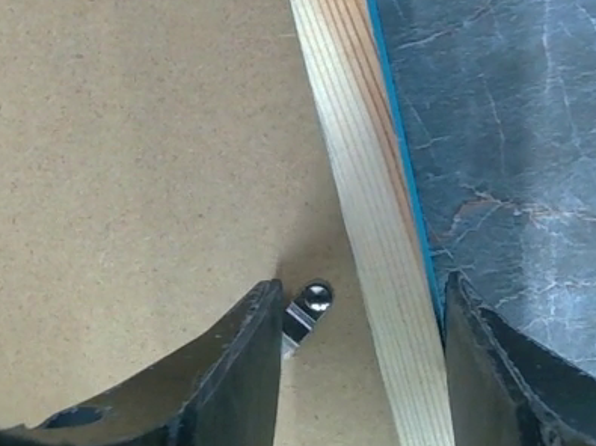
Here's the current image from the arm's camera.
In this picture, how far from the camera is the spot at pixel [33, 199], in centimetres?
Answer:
16.5
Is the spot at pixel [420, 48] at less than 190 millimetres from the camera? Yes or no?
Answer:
Yes
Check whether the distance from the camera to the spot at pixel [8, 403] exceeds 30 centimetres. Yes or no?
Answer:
No
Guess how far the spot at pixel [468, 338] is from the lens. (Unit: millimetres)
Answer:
103
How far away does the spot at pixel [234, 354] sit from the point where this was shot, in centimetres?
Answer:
9.8
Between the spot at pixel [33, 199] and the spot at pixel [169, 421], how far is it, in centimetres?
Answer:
10.9
